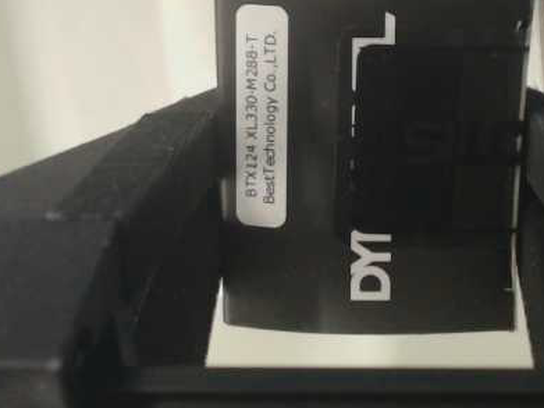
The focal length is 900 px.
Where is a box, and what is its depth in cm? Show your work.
Pixel: (373, 61)
Opposite edges: (218, 133), (519, 144)
Apparent size = √((519 - 218)² + (144 - 133)²) = 301 px
Physical size ≈ 4.4 cm
Distance from the camera = focal length · physical size / apparent size = 900 · 4.4 / 301 = 13.2 cm
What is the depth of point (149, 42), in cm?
25.8
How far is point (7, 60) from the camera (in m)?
0.263
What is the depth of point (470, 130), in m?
0.130
